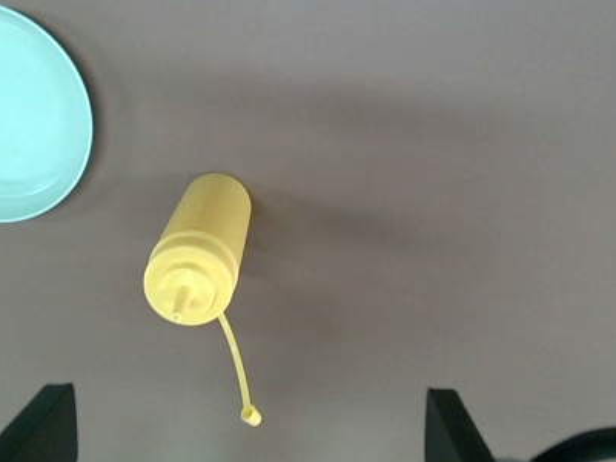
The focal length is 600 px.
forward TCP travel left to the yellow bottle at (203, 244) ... 24.2 centimetres
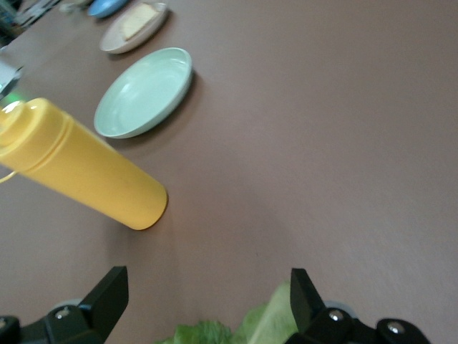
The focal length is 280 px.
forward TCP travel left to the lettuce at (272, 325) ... 1.9 centimetres
